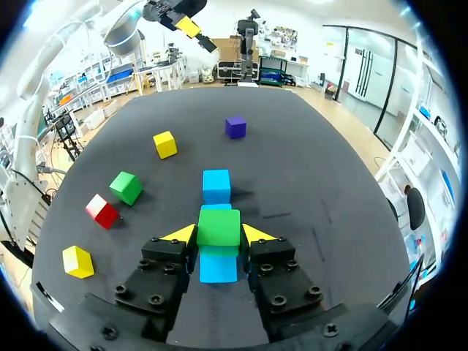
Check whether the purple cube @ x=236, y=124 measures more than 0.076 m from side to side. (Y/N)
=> N
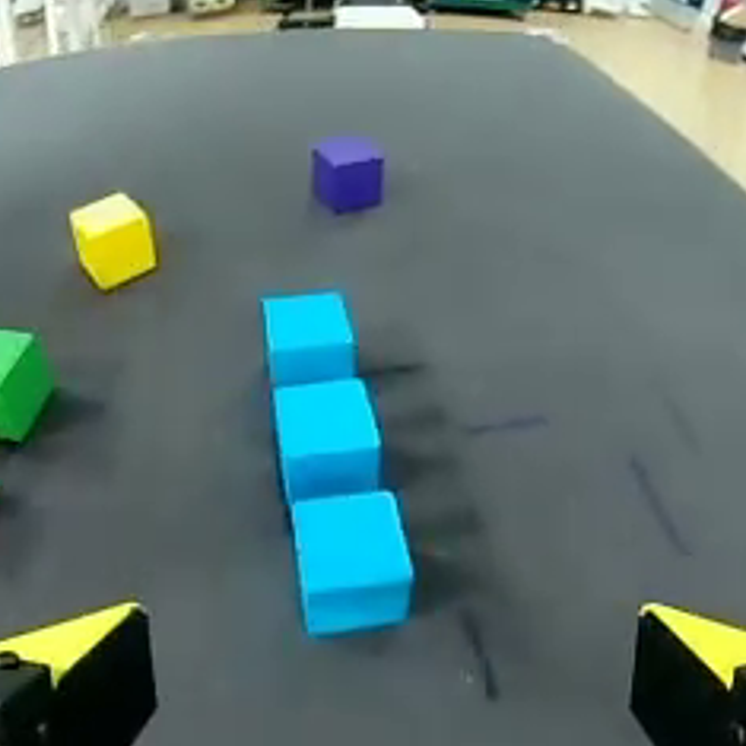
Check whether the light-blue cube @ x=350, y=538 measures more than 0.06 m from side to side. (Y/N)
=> N
